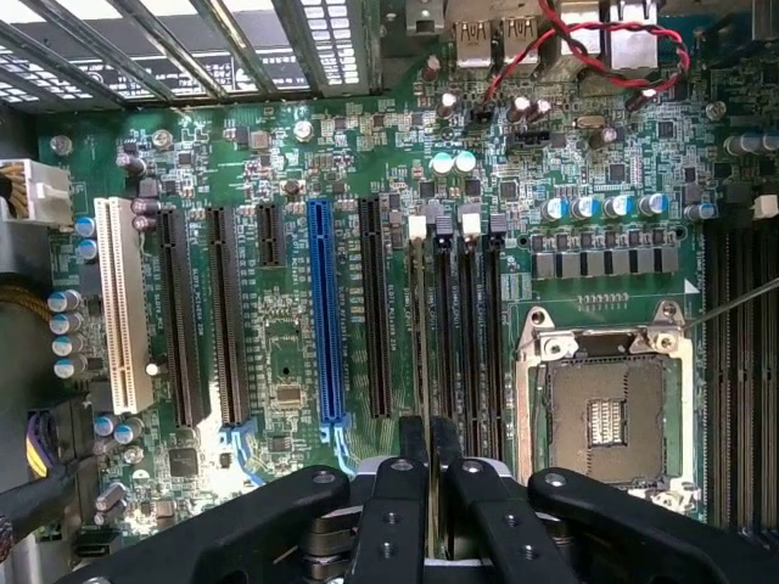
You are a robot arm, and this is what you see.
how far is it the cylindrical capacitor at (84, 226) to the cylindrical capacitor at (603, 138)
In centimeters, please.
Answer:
21.2 centimeters
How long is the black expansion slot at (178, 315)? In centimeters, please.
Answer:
8.8 centimeters
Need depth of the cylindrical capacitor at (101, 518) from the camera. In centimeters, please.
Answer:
19.7 centimeters
